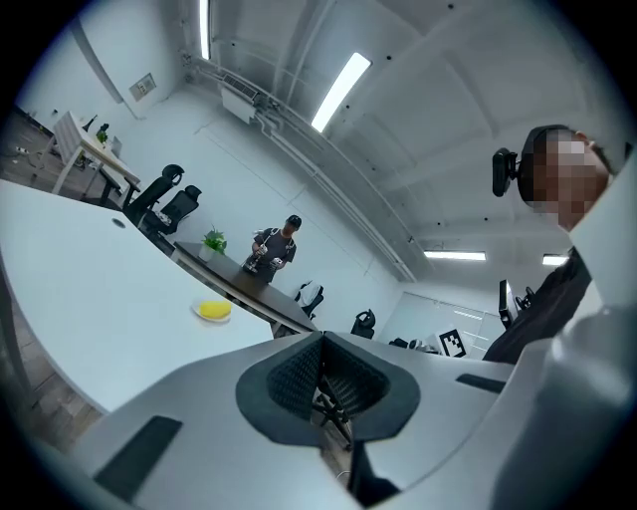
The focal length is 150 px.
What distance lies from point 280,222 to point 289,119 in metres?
2.093

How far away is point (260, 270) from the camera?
1702 mm

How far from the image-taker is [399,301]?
3.914 meters

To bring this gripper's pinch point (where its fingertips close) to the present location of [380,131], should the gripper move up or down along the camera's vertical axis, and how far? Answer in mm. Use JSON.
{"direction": "up", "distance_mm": 2257}

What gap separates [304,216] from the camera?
10.125ft

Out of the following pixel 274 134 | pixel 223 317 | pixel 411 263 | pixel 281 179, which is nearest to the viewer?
pixel 223 317

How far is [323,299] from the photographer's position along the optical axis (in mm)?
3323

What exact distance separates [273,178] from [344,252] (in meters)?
2.254

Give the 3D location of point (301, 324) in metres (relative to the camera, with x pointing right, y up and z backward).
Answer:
(-0.154, -0.509, -1.064)

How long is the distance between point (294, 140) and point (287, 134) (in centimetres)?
19.5

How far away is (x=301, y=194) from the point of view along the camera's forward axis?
3.042 metres

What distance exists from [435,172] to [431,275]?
265.5 cm

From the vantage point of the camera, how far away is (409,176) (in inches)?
101.40

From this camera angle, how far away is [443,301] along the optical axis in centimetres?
291.8

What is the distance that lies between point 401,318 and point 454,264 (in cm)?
199.7

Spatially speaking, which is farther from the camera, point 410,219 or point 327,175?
point 410,219

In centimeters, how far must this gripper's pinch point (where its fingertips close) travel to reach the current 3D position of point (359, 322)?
120.7

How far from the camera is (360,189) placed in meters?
3.301

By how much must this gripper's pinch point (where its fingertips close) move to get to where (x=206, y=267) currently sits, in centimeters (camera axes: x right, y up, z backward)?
(-71.5, -1.5, -68.2)

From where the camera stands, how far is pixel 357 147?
265.9cm

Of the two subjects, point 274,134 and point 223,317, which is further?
point 274,134

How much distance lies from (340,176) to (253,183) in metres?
1.897

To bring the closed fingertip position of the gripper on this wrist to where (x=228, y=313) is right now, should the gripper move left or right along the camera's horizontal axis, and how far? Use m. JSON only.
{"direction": "left", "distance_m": 0.348}

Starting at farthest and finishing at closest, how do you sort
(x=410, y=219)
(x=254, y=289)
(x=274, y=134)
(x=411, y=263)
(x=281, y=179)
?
(x=411, y=263), (x=410, y=219), (x=281, y=179), (x=274, y=134), (x=254, y=289)

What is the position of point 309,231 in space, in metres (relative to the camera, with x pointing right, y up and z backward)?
(-0.267, 0.526, -3.146)

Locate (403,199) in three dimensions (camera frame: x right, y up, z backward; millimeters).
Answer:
(1906, 1321, -3131)

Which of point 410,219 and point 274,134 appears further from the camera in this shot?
point 410,219
